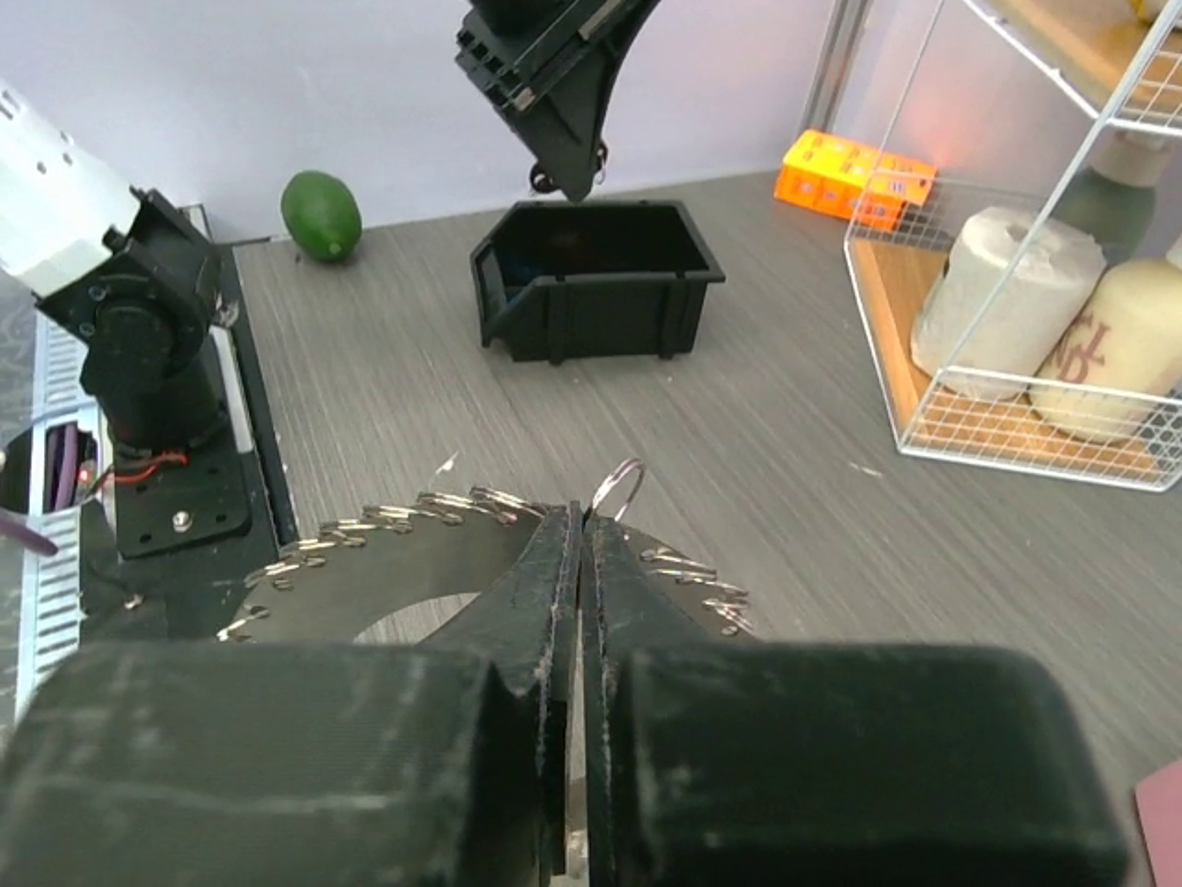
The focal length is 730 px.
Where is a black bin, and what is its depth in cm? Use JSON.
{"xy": [597, 278], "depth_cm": 51.0}
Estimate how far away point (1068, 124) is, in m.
0.66
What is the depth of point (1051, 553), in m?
0.47
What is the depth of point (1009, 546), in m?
0.47
